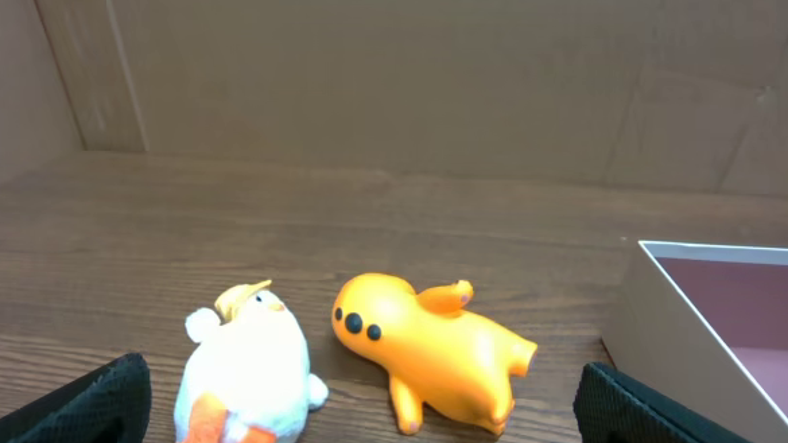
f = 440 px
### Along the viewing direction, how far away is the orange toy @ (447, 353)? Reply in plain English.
Around 26.0 centimeters.

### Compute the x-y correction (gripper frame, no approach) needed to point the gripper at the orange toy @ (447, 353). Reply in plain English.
Move 4.9 centimeters to the right and 11.3 centimeters down.

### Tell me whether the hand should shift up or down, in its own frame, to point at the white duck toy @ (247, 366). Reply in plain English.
The gripper should go down.

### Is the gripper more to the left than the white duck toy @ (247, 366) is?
No

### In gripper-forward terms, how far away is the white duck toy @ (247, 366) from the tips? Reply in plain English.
Still 10.5 centimeters.

